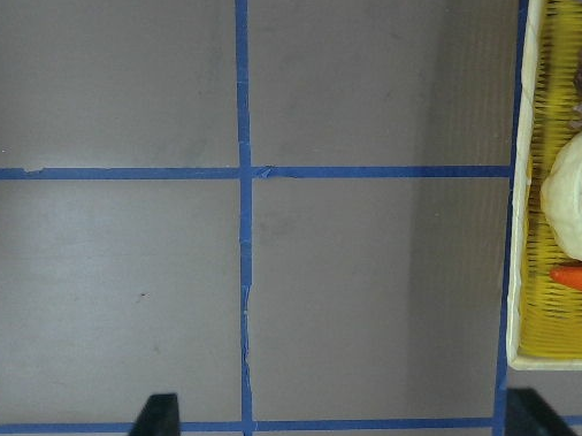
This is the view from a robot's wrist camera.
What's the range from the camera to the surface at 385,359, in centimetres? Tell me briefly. The depth of the surface at 385,359 is 48.9 centimetres.
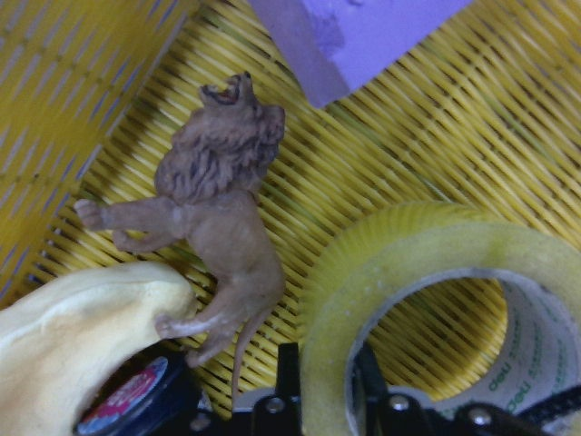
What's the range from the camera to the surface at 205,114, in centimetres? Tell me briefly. The depth of the surface at 205,114 is 14.4 centimetres.
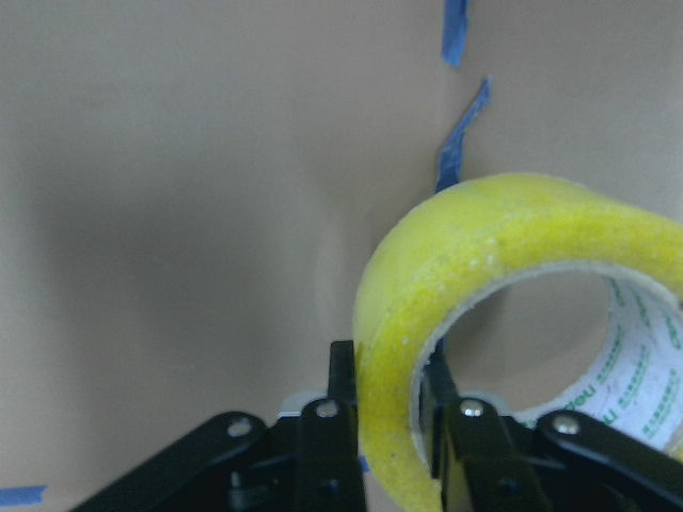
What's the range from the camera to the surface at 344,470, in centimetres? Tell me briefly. The depth of the surface at 344,470 is 8.7 centimetres.
